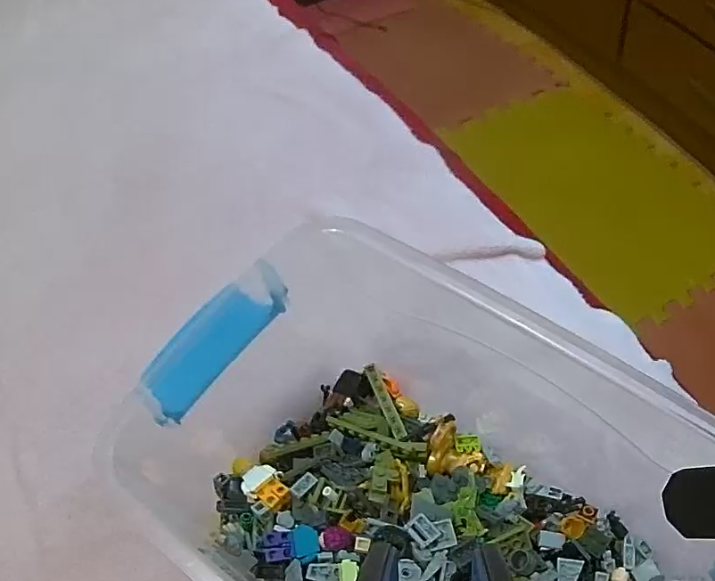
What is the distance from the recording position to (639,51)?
48.18 inches

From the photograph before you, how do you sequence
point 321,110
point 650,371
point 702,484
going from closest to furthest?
point 702,484
point 650,371
point 321,110

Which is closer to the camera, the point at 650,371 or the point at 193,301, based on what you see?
the point at 650,371

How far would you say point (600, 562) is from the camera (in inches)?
13.29

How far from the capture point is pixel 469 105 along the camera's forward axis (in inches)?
55.37

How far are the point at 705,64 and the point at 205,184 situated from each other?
0.958m

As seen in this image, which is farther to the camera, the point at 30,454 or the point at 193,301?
the point at 193,301

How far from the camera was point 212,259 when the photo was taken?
550mm

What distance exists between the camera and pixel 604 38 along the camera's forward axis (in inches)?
51.71

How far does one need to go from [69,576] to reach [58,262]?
0.301 metres

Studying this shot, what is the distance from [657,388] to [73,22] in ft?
3.351

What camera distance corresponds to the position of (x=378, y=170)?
601mm

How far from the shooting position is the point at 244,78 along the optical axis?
73.2cm

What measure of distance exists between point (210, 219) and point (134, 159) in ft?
0.493

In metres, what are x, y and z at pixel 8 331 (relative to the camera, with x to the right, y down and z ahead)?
(-0.314, 0.025, 0.537)

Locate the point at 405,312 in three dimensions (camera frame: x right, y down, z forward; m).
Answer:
(0.031, 0.014, 0.427)

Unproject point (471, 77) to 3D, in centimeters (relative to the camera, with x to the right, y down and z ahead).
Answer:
(24.8, -49.7, 147.0)

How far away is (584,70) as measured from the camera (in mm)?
1439

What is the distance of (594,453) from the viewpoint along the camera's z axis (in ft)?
1.296

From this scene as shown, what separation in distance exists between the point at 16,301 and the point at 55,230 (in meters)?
0.087

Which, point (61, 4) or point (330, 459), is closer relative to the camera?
point (330, 459)

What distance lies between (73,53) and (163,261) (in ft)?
1.692

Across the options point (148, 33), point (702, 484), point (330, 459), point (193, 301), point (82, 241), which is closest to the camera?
point (702, 484)
